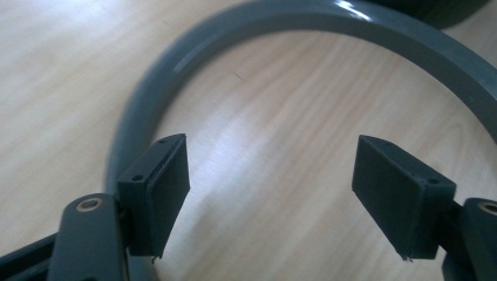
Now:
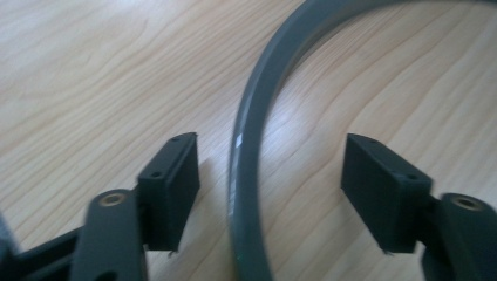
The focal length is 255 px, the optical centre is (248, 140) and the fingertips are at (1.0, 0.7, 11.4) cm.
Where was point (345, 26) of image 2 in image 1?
[222, 54]
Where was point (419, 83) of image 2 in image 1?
[278, 96]
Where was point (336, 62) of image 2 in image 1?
[214, 83]
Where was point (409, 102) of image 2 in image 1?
[270, 111]
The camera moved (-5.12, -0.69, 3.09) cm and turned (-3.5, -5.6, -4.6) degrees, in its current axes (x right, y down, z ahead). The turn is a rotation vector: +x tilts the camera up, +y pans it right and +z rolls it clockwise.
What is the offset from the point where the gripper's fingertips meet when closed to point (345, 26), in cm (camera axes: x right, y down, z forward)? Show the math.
Match in image 1: (222, 54)
Lens distortion: small
Without the rotation = (222, 54) rotated by (3.5, 5.6, 4.6) degrees = (254, 36)
Shift in x = 254 − 345 = -91 px
Pixels from centre = 254 − 248 = 6 px
Depth = (focal length × move right − pixels from centre × move ahead) ÷ shift = (255 × (-5.12) − 6 × 3.09) ÷ (-91) = (-1305.6 − 18.54) ÷ (-91) = -1324.14 ÷ (-91) = 14.6 cm
Right of the camera = (x − centre x) × depth ÷ focal length = (345 − 248) × 14.6 ÷ 255 = 5.6 cm
Down from the camera = (y − centre y) × depth ÷ focal length = (26 − 140) × 14.6 ÷ 255 = -6.5 cm
Offset = (right, down, depth) − fingertips = (5.6, -6.5, 14.6) − (1.0, 0.7, 11.4) = (4.6, -7.2, 3.2) cm
Would the fingertips close on that exact spot? no
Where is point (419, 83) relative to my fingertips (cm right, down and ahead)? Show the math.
Match in image 1: (278, 96)
Lens distortion: small
Without the rotation = (278, 96) rotated by (3.5, 5.6, 4.6) degrees = (308, 83)
Shift in x = 308 − 419 = -111 px
Pixels from centre = 308 − 248 = 60 px
Depth = (focal length × move right − pixels from centre × move ahead) ÷ shift = (255 × (-5.12) − 60 × 3.09) ÷ (-111) = (-1305.6 − 185.4) ÷ (-111) = -1491 ÷ (-111) = 13.4 cm
Right of the camera = (x − centre x) × depth ÷ focal length = (419 − 248) × 13.4 ÷ 255 = 9.0 cm
Down from the camera = (y − centre y) × depth ÷ focal length = (83 − 140) × 13.4 ÷ 255 = -3.0 cm
Offset = (right, down, depth) − fingertips = (9.0, -3.0, 13.4) − (1.0, 0.7, 11.4) = (8.0, -3.7, 2.0) cm
Would the fingertips close on that exact spot? no
